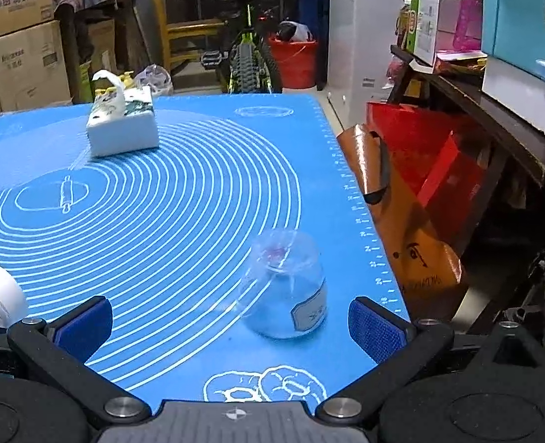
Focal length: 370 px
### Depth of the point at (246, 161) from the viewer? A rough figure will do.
Estimated at 44 cm.

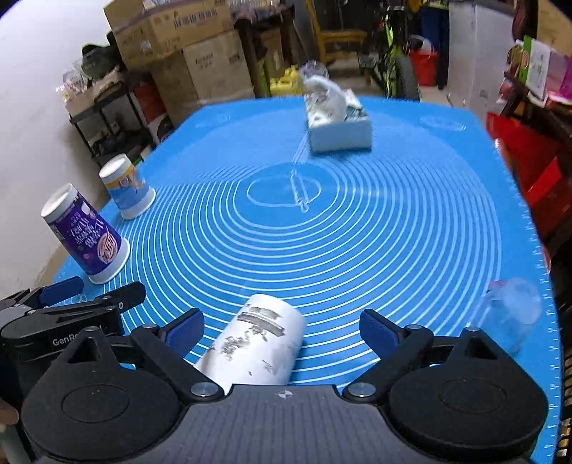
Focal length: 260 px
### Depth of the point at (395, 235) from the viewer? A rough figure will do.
Estimated at 27 cm.

